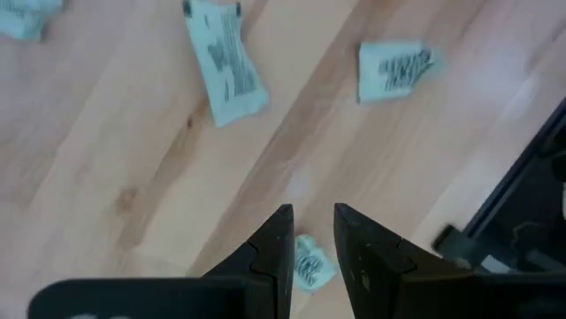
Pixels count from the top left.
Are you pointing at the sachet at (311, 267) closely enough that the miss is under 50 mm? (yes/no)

no

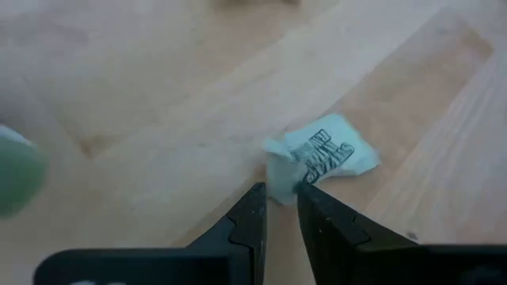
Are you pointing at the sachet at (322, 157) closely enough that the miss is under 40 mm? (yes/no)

yes

